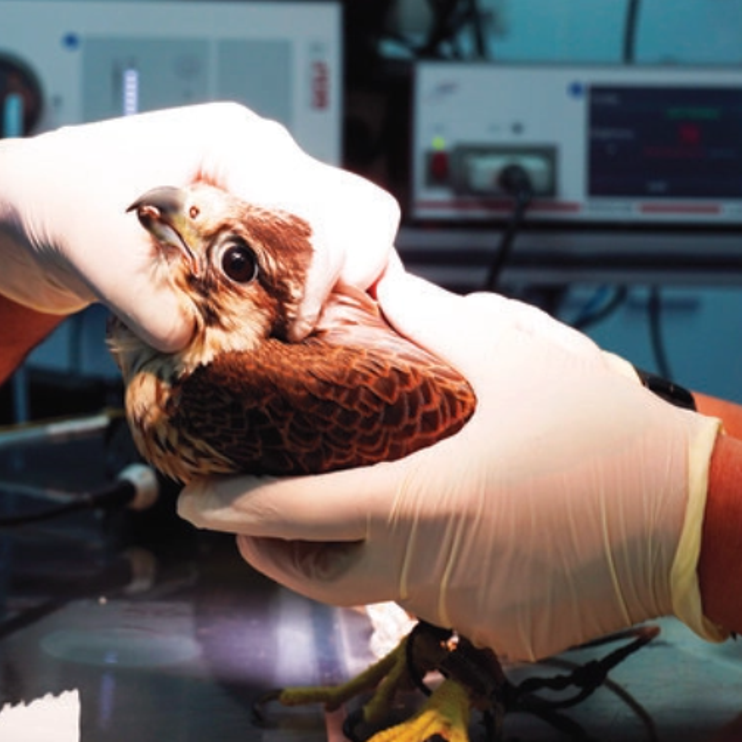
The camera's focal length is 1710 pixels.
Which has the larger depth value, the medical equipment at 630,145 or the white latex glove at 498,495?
the medical equipment
